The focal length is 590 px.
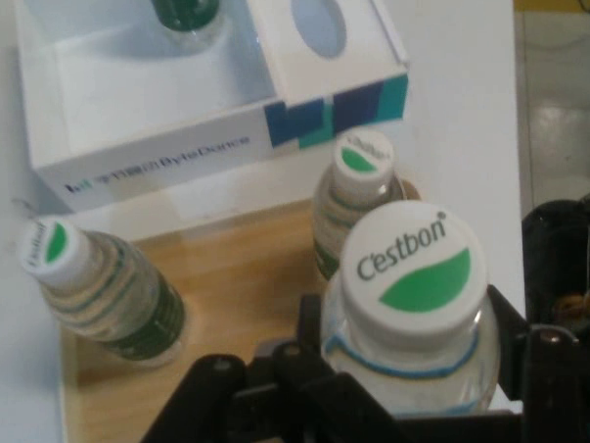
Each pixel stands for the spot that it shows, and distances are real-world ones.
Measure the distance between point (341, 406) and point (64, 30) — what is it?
57.6 cm

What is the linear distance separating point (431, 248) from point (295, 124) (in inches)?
14.06

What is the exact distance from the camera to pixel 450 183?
50.7 cm

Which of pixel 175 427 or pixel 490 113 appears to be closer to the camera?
pixel 175 427

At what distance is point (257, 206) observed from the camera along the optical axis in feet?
1.67

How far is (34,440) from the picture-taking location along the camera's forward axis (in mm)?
440

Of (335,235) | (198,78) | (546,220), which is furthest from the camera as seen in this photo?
(546,220)

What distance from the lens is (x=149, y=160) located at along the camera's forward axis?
1.565 feet

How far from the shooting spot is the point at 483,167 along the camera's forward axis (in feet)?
1.68

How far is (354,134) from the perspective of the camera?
0.31 m

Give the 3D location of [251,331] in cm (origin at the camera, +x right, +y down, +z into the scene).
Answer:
(-3.3, 8.6, 46.0)

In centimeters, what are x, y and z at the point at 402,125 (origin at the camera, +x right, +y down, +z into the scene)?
(9.7, -8.6, 53.3)

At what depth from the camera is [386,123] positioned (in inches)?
21.01

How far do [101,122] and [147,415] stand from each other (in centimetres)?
26.9

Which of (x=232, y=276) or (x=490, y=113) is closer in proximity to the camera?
(x=232, y=276)

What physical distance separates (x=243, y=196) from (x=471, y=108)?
220 millimetres

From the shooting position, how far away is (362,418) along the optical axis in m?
0.10

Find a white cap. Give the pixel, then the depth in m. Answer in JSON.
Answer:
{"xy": [417, 269], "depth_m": 0.145}
